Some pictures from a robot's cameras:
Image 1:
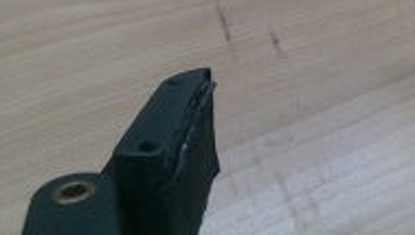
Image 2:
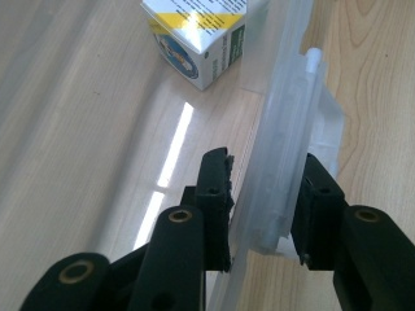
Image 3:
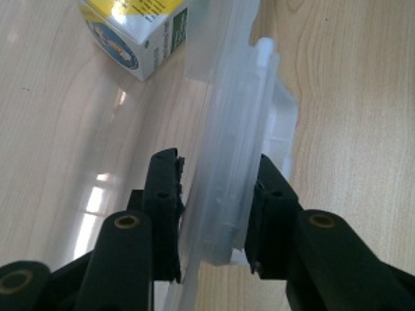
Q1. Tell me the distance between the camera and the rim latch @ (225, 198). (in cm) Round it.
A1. roughly 7cm

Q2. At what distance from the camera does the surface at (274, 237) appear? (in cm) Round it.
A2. roughly 8cm

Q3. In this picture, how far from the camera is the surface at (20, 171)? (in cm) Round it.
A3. roughly 17cm

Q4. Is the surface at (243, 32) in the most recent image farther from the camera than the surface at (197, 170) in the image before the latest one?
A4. nope

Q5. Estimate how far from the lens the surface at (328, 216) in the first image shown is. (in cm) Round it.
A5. roughly 19cm

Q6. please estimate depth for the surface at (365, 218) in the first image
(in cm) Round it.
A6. roughly 19cm

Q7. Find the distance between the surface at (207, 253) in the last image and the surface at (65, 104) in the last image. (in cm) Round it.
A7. roughly 15cm

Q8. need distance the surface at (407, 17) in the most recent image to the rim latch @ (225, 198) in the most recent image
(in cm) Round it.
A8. roughly 22cm

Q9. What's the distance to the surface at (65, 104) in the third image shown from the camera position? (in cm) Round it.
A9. roughly 18cm

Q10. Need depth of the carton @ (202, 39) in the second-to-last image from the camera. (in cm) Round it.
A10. roughly 15cm

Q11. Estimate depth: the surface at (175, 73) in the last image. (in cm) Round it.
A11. roughly 19cm

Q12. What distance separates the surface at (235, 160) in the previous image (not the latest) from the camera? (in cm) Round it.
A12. roughly 18cm

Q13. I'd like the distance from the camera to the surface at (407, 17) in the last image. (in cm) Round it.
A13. roughly 22cm

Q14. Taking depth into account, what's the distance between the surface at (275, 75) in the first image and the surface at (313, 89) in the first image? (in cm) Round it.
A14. roughly 2cm

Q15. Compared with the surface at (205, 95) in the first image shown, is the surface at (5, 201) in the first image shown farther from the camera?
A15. yep

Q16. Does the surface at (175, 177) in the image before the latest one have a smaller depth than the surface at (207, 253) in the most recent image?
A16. nope

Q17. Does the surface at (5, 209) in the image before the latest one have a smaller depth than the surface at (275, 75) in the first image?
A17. yep

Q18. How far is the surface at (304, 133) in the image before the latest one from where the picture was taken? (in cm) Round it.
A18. roughly 7cm

